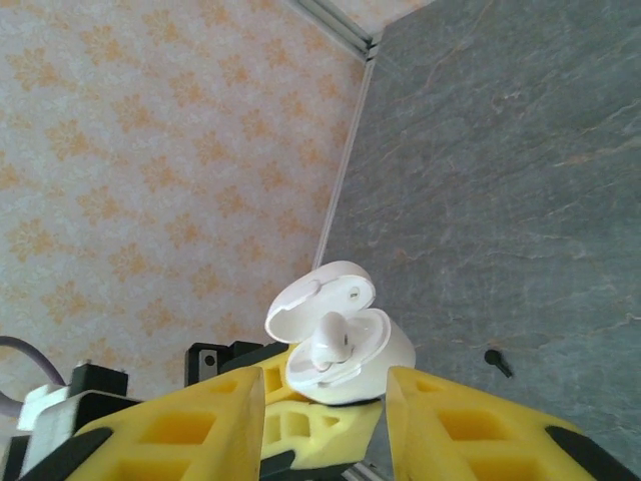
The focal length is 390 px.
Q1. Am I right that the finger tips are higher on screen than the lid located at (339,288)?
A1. no

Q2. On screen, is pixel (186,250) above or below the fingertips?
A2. above

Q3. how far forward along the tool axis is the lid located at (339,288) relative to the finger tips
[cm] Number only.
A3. 5.0

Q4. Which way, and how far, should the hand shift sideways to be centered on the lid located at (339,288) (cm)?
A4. right by 0.5

